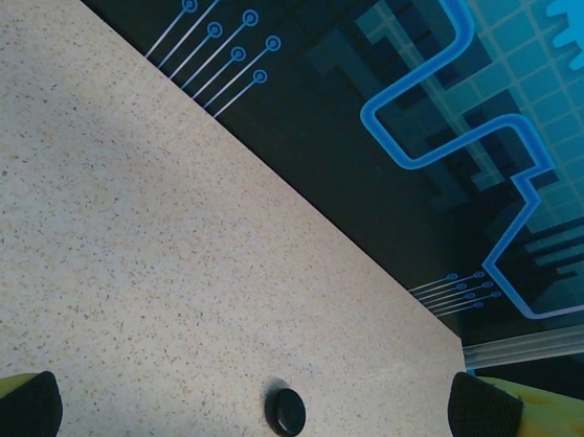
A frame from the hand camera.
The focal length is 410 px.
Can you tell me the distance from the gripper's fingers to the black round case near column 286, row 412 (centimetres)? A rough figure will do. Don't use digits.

thirty-five centimetres

